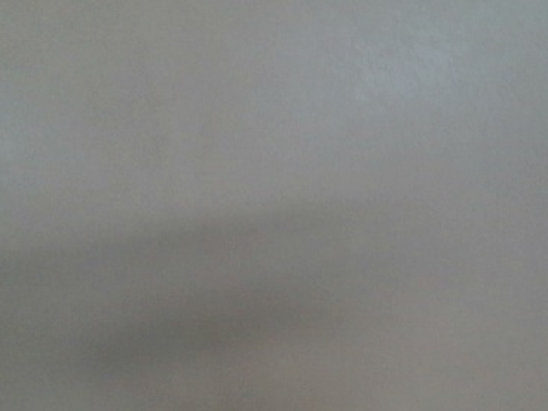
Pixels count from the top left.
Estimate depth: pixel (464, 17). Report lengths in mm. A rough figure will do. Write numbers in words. Five hundred fifty-one millimetres
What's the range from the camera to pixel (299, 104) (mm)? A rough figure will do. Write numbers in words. Five hundred seventy-nine millimetres
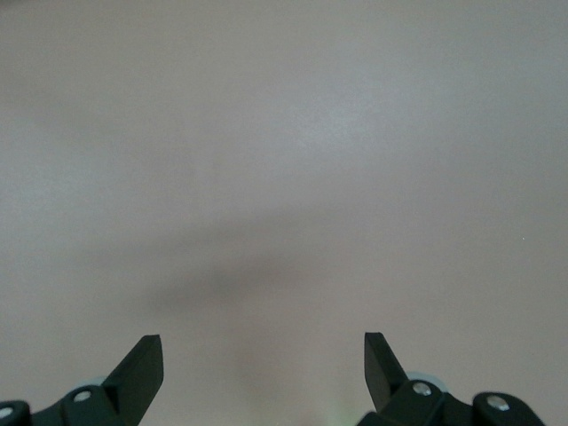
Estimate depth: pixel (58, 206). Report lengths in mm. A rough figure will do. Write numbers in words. Six hundred forty-three millimetres
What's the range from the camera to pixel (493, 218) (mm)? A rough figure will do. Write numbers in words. Six hundred twenty-one millimetres
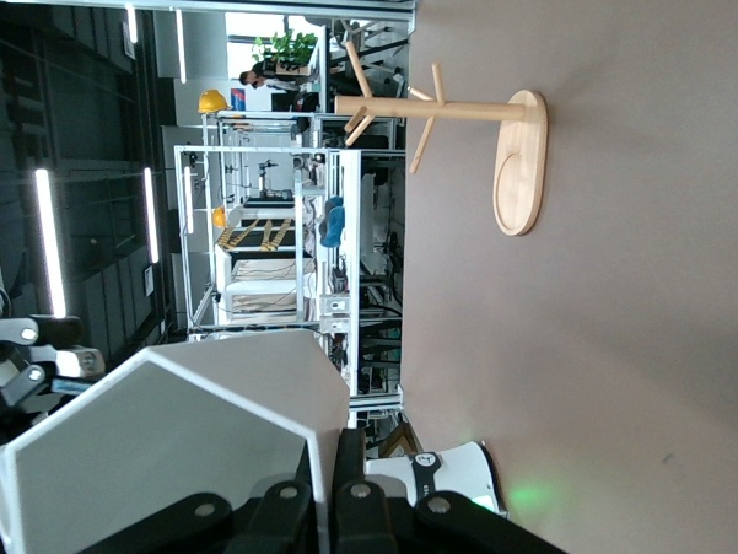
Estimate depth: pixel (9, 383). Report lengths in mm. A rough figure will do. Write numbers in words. Three hundred thirty-six millimetres
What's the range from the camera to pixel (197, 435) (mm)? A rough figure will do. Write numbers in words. One hundred seventy-seven millimetres
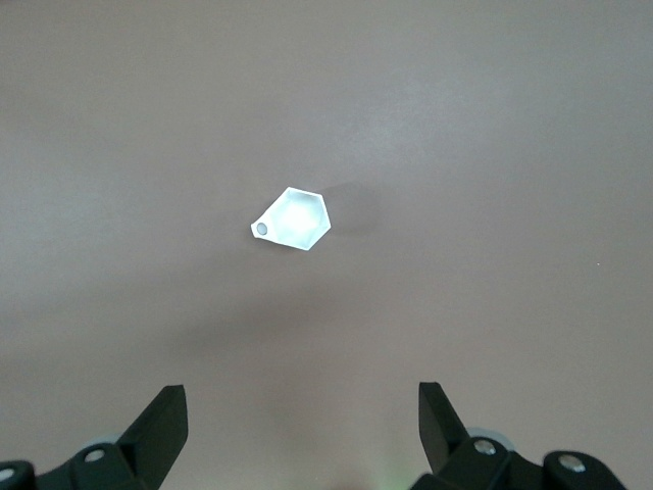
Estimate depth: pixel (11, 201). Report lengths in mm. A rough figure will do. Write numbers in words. Six hundred forty millimetres
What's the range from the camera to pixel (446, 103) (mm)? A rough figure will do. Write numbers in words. Five hundred eighty-six millimetres
